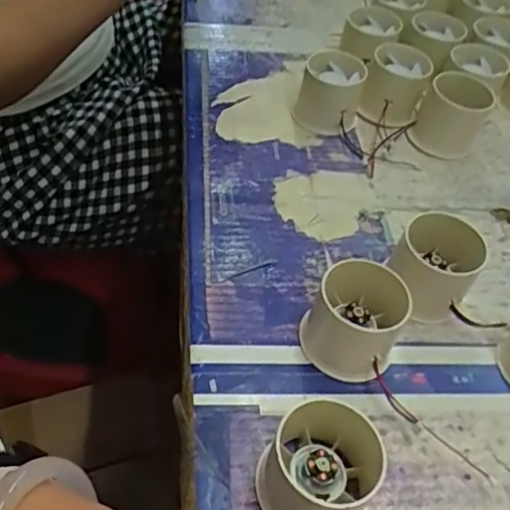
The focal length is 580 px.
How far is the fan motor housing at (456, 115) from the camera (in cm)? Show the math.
Opposite edges: (472, 76), (427, 154)
True span ≈ 7.4 cm
Span in the image = √((472 - 427)² + (154 - 76)²) = 90 px
Distance = focal length · true span / span in the image = 580 · 7.4 / 90 = 47.7 cm
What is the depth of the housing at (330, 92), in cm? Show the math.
Opposite edges: (340, 50), (317, 133)
True span ≈ 7.4 cm
Span in the image = √((340 - 317)² + (133 - 50)²) = 86 px
Distance = focal length · true span / span in the image = 580 · 7.4 / 86 = 49.9 cm
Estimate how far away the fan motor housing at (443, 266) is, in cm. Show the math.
Opposite edges: (473, 226), (411, 317)
True span ≈ 6.9 cm
Span in the image = √((473 - 411)² + (317 - 226)²) = 110 px
Distance = focal length · true span / span in the image = 580 · 6.9 / 110 = 36.4 cm
